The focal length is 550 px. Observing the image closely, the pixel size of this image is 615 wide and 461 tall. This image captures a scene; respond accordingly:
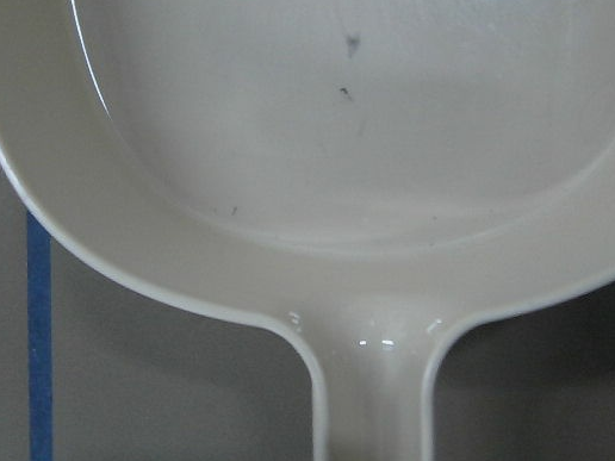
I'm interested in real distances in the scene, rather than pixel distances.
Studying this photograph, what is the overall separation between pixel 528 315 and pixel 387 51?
10.5cm

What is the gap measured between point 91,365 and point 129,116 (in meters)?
0.099

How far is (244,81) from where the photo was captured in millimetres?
197

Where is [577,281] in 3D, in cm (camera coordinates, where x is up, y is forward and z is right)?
(-1.3, 13.5, 6.7)

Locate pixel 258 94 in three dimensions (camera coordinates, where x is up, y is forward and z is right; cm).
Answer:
(4.8, 19.6, -1.7)

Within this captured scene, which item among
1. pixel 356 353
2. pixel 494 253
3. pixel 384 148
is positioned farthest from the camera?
pixel 384 148

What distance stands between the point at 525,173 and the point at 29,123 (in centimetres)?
15.9

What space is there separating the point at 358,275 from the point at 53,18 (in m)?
0.138

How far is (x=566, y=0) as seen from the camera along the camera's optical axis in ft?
0.585

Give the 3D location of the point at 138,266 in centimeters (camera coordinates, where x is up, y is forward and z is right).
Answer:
(-1.0, 15.8, -4.7)

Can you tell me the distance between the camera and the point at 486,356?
198 mm

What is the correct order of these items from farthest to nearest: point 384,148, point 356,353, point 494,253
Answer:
point 384,148
point 494,253
point 356,353

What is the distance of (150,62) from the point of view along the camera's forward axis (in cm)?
20.2

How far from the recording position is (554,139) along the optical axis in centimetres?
18.1

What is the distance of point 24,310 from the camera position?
227mm

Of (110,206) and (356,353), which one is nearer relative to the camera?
(356,353)

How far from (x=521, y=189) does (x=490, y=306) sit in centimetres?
5.9

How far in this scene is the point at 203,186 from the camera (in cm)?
19.9

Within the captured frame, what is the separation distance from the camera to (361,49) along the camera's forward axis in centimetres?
18.9

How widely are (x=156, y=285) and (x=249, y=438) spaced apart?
9.2 centimetres

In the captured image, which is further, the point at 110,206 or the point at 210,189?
the point at 210,189

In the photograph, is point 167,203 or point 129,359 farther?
point 129,359

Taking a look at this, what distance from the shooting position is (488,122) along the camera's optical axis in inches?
7.27
